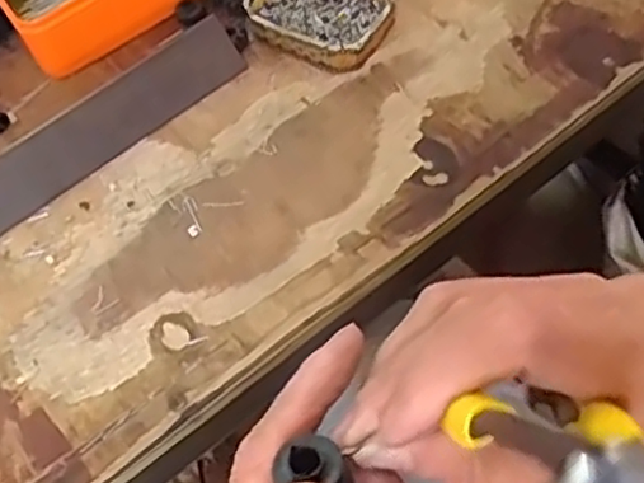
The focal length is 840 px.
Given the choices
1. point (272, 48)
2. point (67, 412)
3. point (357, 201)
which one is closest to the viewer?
point (67, 412)

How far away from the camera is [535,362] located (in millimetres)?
201

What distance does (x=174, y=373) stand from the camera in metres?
0.425

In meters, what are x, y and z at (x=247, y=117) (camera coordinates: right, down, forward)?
(-0.045, -0.074, 0.499)

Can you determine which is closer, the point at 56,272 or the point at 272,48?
the point at 56,272

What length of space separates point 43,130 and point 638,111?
0.733m

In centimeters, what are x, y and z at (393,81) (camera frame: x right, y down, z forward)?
(4.3, -9.6, 50.2)

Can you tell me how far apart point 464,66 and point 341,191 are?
10.9cm

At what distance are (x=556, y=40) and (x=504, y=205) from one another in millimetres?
717

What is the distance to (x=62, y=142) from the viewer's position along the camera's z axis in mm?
489

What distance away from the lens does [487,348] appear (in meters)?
0.202

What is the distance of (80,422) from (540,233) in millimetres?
905

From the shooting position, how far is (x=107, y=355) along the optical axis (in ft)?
1.423

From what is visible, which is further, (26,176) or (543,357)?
(26,176)

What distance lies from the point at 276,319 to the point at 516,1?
0.818 feet

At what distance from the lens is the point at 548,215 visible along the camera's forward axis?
1195 mm

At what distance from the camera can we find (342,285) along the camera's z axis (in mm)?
438

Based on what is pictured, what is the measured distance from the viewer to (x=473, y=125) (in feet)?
1.558

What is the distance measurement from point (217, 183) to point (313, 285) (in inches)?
3.53

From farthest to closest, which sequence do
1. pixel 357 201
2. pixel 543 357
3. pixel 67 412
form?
pixel 357 201, pixel 67 412, pixel 543 357

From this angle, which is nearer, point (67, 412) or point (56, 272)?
point (67, 412)

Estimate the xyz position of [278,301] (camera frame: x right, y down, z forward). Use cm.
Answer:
(-2.3, 3.1, 43.6)

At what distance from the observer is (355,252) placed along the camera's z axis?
0.447 m
